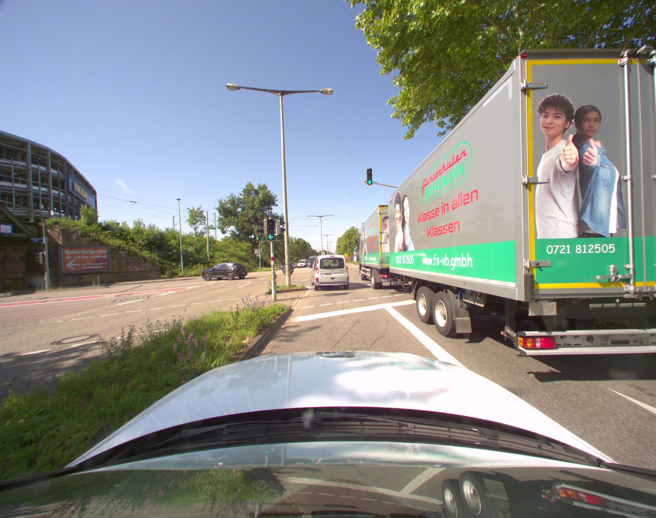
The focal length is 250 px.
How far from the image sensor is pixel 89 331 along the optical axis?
6381 millimetres

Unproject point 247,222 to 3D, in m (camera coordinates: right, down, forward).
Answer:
(-19.73, -8.10, 56.88)

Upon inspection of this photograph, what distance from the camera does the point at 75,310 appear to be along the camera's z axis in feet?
34.5

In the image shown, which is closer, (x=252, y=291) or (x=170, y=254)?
(x=252, y=291)

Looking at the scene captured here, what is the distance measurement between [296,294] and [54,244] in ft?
101

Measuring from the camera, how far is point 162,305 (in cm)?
1040

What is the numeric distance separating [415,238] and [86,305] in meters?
15.4

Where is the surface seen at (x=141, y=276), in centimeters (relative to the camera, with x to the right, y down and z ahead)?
(-2272, 217, 2919)

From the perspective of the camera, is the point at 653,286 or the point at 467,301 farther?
the point at 467,301

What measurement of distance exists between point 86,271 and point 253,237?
36.8 meters

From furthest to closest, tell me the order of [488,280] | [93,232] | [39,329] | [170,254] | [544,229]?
[170,254] → [93,232] → [39,329] → [488,280] → [544,229]

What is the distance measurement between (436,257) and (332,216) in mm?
44978

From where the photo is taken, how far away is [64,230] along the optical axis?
25801 millimetres

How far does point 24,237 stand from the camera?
24.2 m

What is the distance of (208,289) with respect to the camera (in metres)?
16.0

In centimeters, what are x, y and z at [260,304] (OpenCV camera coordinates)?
(-182, 117, 616)

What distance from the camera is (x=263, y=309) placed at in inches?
242

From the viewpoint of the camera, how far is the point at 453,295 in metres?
4.37

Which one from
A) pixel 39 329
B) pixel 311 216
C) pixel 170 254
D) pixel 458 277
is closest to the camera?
pixel 458 277

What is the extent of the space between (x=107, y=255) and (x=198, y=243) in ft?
51.1

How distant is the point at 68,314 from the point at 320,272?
10045 millimetres

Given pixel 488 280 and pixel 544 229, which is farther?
pixel 488 280

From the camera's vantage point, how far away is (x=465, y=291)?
4277mm
